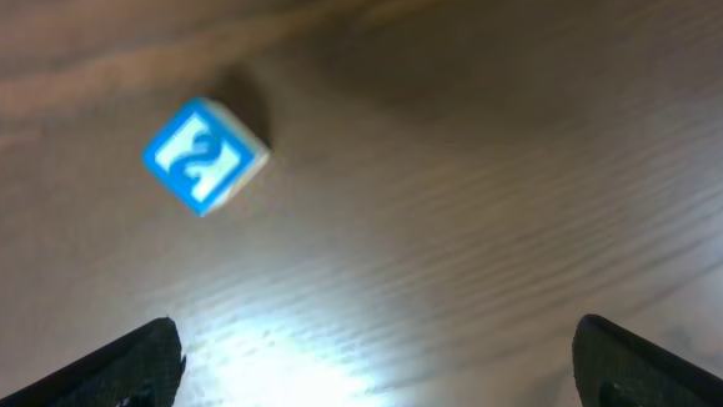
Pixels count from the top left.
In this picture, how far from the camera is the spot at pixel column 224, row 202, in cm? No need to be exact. Roughly 18 cm.
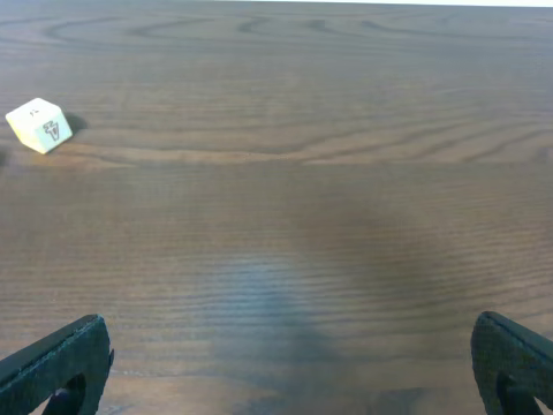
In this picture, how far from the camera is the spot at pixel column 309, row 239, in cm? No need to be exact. Roughly 27 cm.
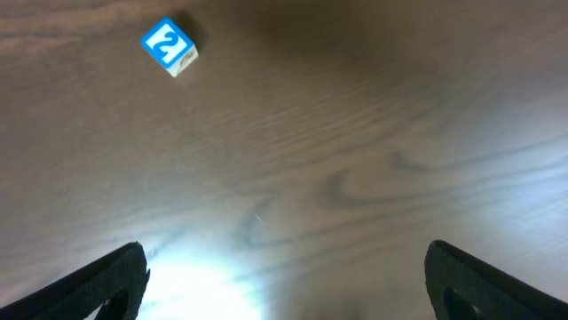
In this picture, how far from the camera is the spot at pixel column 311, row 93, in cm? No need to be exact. Roughly 27 cm.
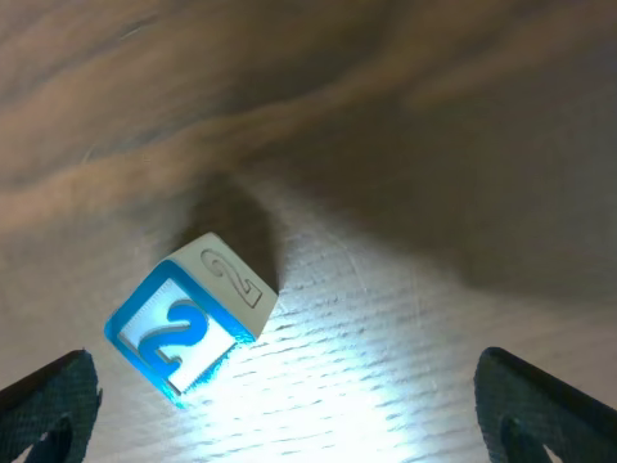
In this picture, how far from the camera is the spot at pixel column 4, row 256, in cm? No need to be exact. Roughly 13 cm.
